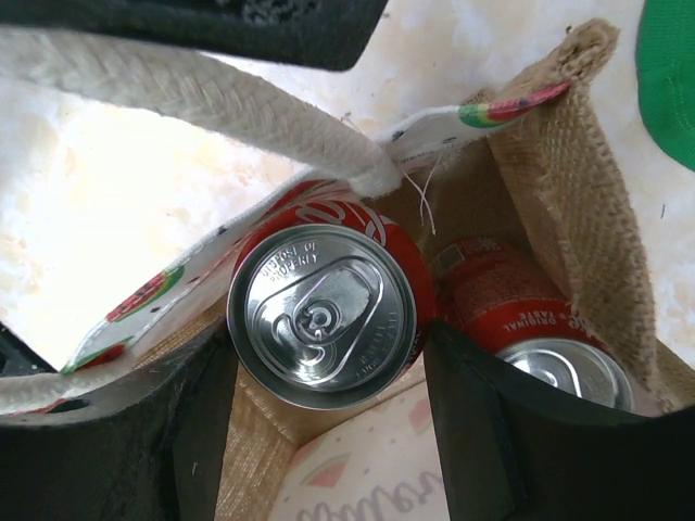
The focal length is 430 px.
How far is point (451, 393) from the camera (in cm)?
11.2
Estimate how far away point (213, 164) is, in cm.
25.7
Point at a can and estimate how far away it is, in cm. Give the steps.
Position in the image: (331, 306)
Endpoints: (237, 349), (420, 257)
Size in pixels = sqrt((420 - 237)^2 + (349 - 257)^2) = 205 px
Real size: about 6.1 cm
Depth = focal length * real size / size in pixels = 430 * 6.1 / 205 = 12.8 cm
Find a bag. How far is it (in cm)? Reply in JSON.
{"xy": [471, 183], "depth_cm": 22.7}
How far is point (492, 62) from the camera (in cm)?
21.6
